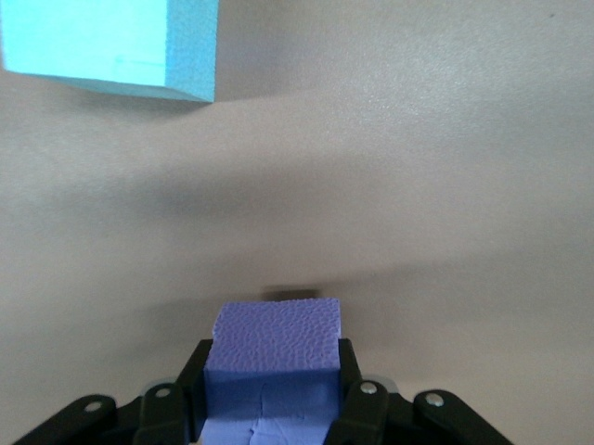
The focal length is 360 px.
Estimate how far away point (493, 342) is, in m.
0.207
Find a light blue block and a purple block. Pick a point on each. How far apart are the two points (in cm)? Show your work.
Light blue block: pixel (151, 48), depth ≈ 12.8 cm
Purple block: pixel (273, 365), depth ≈ 12.6 cm
Offset in the image plane ≈ 12.1 cm
Depth offset = 12.8 - 12.6 = 0.2 cm
Distance = √(offset in the image plane² + depth offset²) = √(12.1² + 0.2²) = 12.1 cm
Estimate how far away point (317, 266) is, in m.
0.203
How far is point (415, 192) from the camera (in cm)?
19.0
